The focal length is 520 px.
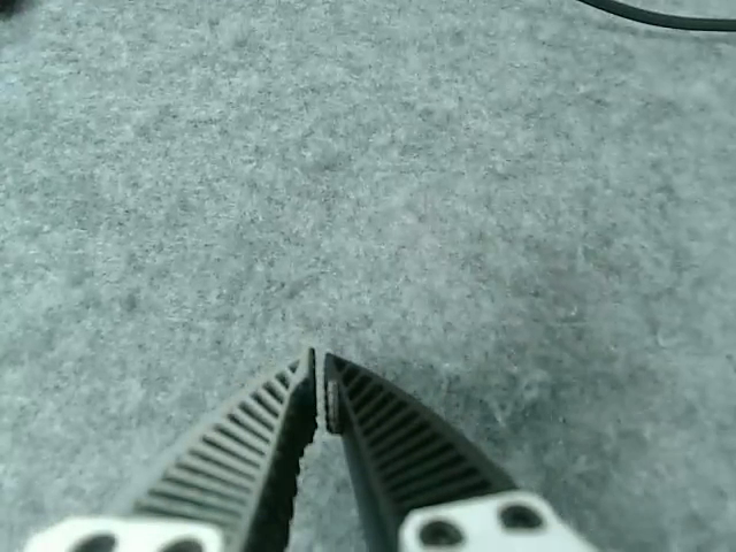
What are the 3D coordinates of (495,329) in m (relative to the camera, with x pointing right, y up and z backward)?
(0.040, -0.017, -0.156)

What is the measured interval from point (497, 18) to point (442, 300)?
0.10 metres

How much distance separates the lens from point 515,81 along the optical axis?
17.4cm

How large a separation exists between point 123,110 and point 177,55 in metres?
0.03

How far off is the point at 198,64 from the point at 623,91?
143mm

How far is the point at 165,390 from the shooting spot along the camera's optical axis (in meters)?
0.14

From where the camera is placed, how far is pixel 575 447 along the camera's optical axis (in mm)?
144

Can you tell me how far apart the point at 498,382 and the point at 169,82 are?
14.1cm

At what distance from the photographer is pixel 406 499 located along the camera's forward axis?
0.252 feet

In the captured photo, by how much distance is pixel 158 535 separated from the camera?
69 millimetres

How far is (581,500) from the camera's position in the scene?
0.14 meters

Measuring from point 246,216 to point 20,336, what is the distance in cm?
7.1

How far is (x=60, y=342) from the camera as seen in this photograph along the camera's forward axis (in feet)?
0.48

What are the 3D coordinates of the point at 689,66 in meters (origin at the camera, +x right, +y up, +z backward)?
(0.114, 0.071, -0.181)

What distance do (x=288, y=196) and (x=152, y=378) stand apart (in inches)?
2.57

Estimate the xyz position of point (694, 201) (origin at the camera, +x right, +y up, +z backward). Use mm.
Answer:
(108, 23, -170)

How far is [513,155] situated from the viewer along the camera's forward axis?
0.554 ft

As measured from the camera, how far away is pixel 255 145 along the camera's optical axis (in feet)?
0.54
